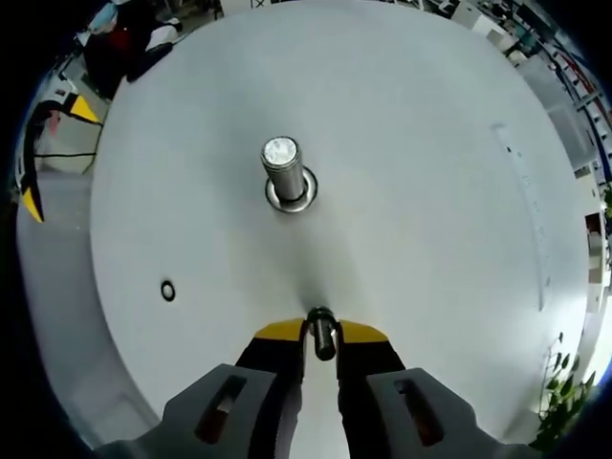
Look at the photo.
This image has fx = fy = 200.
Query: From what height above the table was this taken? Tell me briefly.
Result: It's 0.146 meters up.
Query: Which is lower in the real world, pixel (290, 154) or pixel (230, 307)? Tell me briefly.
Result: Pixel (230, 307) is lower.
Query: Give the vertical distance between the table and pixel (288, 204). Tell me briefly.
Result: Its height is 0.017 meters.
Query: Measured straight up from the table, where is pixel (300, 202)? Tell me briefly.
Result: Its height is 0.018 meters.
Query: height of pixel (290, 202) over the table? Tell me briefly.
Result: Its height is 0.018 meters.
